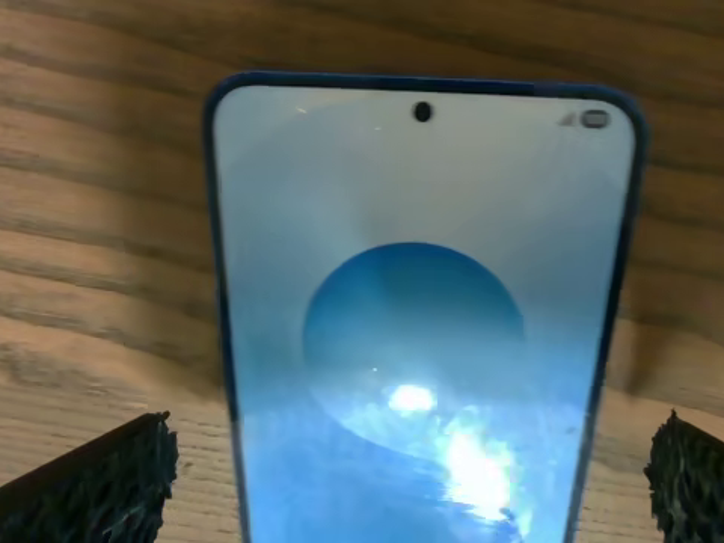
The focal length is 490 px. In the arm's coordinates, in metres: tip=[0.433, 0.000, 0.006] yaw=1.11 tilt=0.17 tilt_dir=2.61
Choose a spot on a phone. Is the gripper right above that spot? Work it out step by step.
Phone: at (424, 198)
Going straight down, the gripper lands at: (412, 428)
Gap right in the picture ≈ 0.002 m
Gap up in the picture ≈ 0.048 m
Picture right, in the arm's axes = (cos(yaw), sin(yaw)) = (cos(1.11), sin(1.11)) = (0.445, 0.896)
Picture up, in the arm's axes = (-sin(yaw), cos(yaw)) = (-0.896, 0.445)
Move = gap right × picture right + gap up × picture up = 0.002 × (0.445, 0.896) + 0.048 × (-0.896, 0.445) = (-0.042, 0.023) m
Target = tip + move = (0.433, 0.000) + (-0.042, 0.023) = (0.391, 0.023) m
Length of the move = √((-0.042)² + 0.023²) = 0.048 m
Lined up (within 0.02 m)? 0.048 ≥ 0.02, so no
